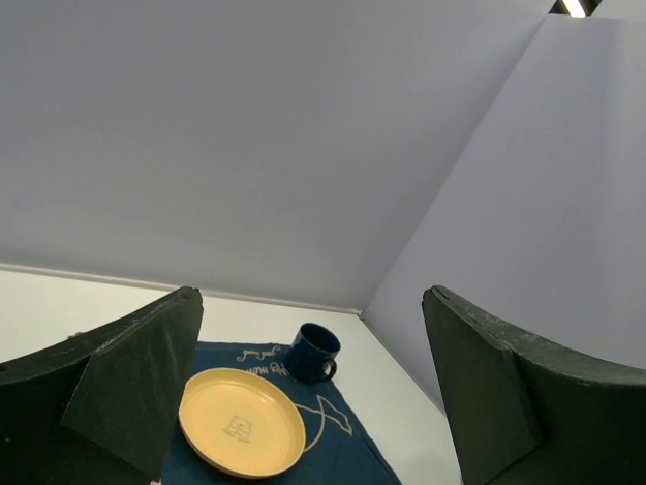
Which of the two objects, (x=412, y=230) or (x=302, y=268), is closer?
(x=302, y=268)

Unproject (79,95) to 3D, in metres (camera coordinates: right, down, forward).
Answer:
(-0.374, -0.225, 0.623)

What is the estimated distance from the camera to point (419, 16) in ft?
2.69

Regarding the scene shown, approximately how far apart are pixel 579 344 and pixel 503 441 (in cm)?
85.4

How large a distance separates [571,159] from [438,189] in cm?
33.9

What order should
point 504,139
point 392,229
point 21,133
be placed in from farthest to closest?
point 392,229
point 504,139
point 21,133

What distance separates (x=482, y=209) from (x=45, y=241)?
933mm

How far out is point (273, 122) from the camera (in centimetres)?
79.2

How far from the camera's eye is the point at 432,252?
1.10m

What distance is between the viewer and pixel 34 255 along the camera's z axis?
0.71 metres

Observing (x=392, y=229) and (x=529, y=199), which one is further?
(x=392, y=229)

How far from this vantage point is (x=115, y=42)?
610 millimetres

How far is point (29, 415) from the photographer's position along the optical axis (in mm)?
66

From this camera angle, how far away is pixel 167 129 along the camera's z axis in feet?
2.32

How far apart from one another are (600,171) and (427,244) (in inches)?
17.33

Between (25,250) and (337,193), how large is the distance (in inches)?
24.43

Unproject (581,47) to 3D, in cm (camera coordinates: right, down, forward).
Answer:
(56.7, -42.9, 87.7)

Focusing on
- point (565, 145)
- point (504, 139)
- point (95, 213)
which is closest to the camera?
point (95, 213)

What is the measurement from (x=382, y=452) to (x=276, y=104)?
2.183ft

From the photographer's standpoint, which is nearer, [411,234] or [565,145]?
[565,145]

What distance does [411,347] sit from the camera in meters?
1.09

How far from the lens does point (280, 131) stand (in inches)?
31.86

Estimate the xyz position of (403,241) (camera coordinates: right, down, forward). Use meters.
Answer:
(0.231, -0.003, 1.159)
